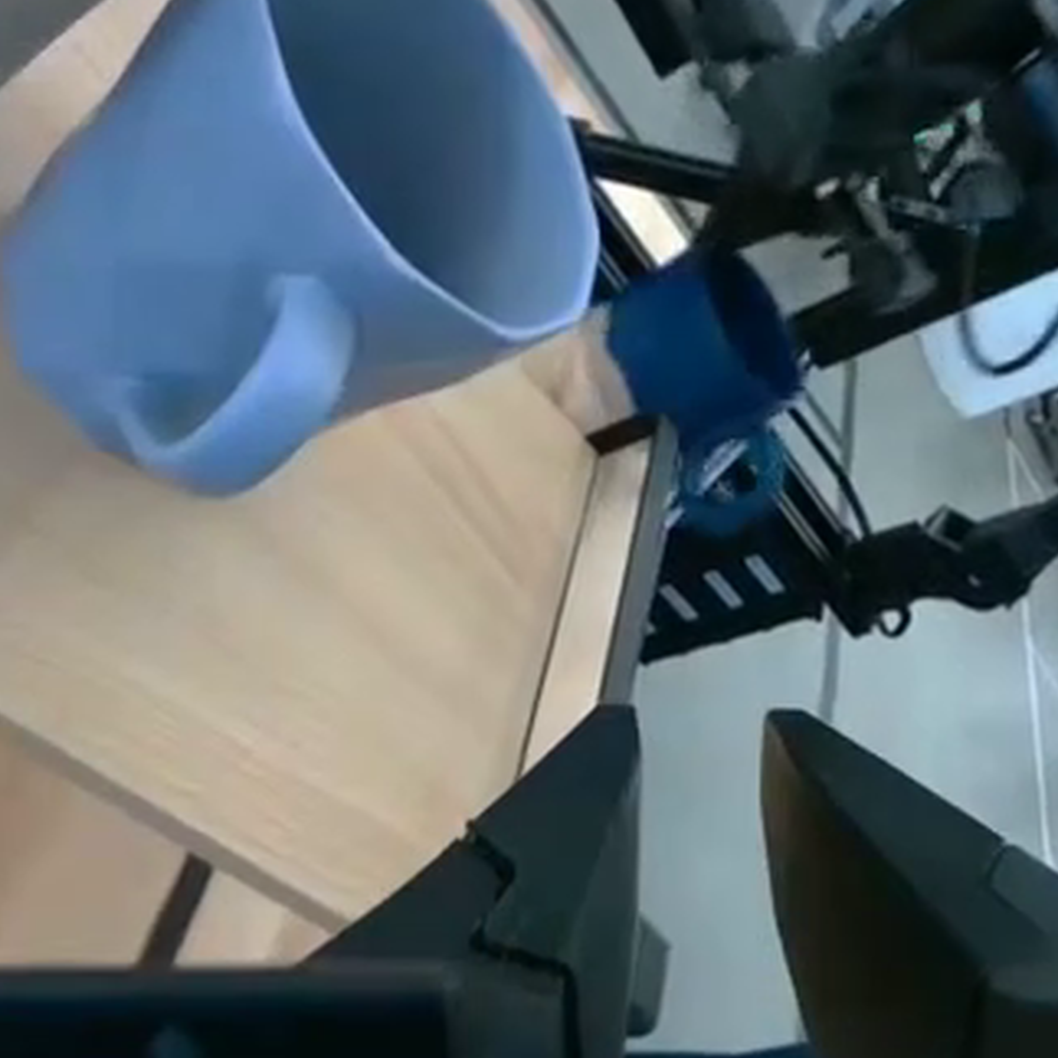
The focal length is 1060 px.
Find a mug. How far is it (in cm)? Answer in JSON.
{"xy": [306, 234], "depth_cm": 16.8}
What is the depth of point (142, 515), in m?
0.233
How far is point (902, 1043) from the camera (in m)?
0.067
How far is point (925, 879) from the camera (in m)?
0.069
